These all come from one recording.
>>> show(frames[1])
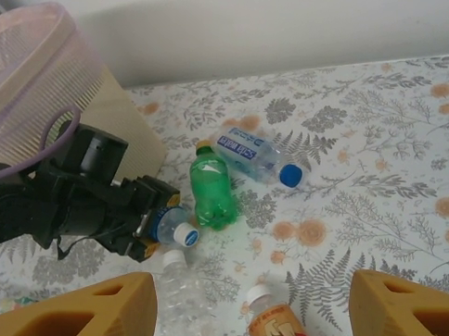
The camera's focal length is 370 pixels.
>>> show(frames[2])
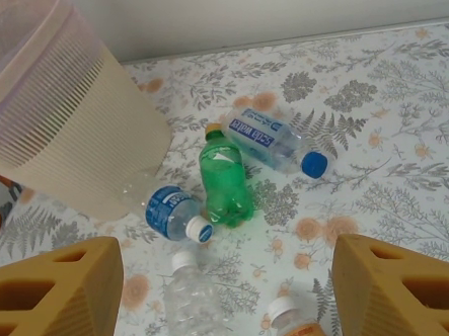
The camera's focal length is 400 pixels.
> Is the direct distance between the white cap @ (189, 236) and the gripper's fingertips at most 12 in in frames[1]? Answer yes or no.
no
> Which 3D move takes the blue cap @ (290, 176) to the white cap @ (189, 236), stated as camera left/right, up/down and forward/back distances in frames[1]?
left 5.7 in; down 3.4 in; forward 0.0 in
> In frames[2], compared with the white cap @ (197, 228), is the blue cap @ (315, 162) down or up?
up
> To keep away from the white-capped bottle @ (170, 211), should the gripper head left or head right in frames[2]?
right
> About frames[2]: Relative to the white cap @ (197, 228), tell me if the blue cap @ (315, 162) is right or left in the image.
right
